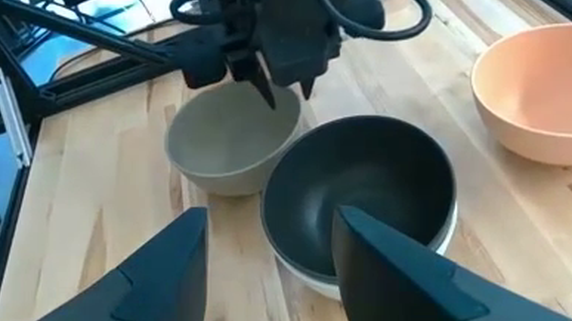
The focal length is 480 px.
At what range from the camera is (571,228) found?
1.406ft

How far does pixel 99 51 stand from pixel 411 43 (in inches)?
21.33

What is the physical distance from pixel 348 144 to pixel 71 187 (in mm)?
384

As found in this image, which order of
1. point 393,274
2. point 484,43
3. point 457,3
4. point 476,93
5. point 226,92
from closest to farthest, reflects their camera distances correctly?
1. point 393,274
2. point 476,93
3. point 226,92
4. point 484,43
5. point 457,3

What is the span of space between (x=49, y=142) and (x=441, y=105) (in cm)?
55.4

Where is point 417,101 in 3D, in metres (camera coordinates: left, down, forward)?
(-0.149, -0.069, 0.572)

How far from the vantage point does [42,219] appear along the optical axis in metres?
0.58

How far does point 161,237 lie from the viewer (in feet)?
0.28

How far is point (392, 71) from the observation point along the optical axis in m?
0.62

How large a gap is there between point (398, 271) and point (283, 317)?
0.37 m

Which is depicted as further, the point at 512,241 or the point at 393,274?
the point at 512,241

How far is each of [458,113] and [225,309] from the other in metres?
0.32

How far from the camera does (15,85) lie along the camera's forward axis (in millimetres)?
696

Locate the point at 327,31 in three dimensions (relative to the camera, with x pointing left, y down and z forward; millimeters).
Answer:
(-30, -96, 360)

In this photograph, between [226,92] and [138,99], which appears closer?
[226,92]

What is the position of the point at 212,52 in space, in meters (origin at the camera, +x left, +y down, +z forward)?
(0.066, -0.095, 0.415)

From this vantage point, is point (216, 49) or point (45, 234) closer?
point (216, 49)

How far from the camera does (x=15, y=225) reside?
1.931 feet

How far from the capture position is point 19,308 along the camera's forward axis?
19.57 inches

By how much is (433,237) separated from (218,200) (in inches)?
9.90

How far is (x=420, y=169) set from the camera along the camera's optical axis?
410mm

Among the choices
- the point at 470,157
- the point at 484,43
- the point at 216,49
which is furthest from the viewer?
the point at 484,43

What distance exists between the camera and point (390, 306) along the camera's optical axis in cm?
7.9
